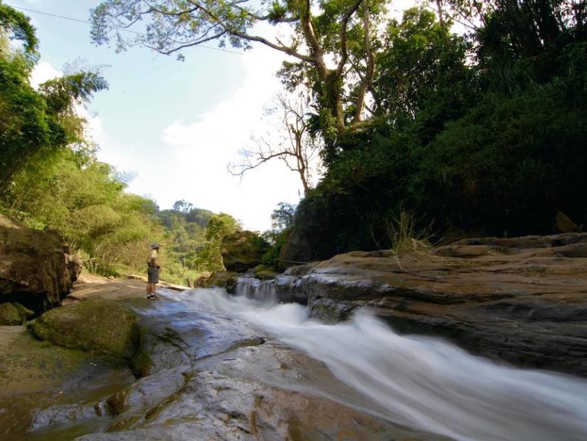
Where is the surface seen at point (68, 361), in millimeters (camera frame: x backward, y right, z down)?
(-3661, -2491, 1557)

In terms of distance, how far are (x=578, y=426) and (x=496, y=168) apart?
5565 millimetres

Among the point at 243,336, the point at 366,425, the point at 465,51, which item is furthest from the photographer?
the point at 465,51

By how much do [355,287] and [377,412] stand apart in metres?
2.66

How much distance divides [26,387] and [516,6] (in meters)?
13.9

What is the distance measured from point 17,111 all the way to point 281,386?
1161 cm

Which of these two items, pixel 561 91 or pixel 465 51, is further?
pixel 465 51

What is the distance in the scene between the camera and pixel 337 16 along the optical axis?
18235mm

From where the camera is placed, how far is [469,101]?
32.3ft

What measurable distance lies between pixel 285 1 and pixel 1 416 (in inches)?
738

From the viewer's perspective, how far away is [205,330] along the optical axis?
13.2 feet

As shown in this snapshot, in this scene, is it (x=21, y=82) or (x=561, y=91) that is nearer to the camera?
(x=561, y=91)

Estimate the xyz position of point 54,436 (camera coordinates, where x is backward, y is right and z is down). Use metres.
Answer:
(-2.22, -1.60, 1.45)

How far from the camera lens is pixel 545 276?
11.2 feet

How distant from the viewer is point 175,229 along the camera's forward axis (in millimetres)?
55651

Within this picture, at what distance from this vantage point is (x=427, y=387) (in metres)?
2.71

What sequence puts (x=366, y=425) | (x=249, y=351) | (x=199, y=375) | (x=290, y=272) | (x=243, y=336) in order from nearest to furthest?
(x=366, y=425)
(x=199, y=375)
(x=249, y=351)
(x=243, y=336)
(x=290, y=272)

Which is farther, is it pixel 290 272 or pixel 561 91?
pixel 290 272

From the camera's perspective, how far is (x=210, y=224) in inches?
1143

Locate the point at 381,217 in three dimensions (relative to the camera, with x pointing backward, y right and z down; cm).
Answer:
(-1000, 268, -8)

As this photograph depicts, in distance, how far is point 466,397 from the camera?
8.29 ft

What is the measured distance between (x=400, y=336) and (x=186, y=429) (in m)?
2.69

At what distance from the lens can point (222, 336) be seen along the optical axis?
3779 mm
